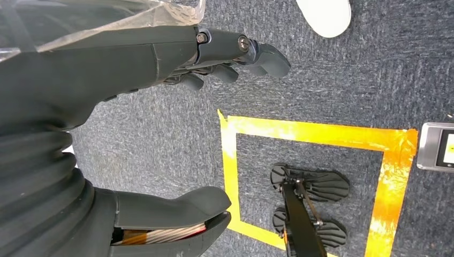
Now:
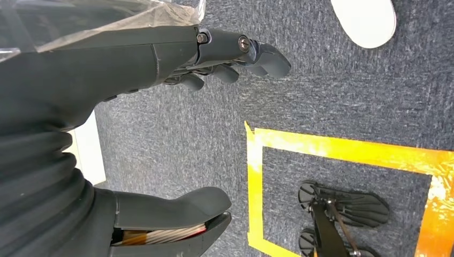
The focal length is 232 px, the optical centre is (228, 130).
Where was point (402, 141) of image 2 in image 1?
[359, 122]
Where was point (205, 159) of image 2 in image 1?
[181, 148]
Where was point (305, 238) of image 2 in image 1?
[278, 216]
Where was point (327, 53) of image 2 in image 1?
[292, 42]
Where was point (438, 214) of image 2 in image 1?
[389, 185]
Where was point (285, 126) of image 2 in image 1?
[256, 113]
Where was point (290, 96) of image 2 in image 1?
[259, 83]
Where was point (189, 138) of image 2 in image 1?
[164, 128]
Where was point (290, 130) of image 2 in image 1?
[261, 117]
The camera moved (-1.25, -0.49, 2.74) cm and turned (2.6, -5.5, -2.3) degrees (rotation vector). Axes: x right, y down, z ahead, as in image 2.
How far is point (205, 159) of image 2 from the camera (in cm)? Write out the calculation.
Match in image 1: (181, 148)
Lens distortion: small
Corrected for the turn = (181, 148) rotated by (-2.6, 5.5, 2.3) degrees = (203, 157)
Shift in x = 203 - 205 = -2 px, too small to triangulate
Estimated depth ≈ 102.3 cm
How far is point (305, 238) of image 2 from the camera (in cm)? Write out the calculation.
Match in image 1: (278, 216)
Lens distortion: small
Corrected for the turn = (278, 216) rotated by (-2.6, 5.5, 2.3) degrees = (299, 233)
Shift in x = 299 - 305 = -6 px, too small to triangulate
Estimated depth ≈ 77.7 cm
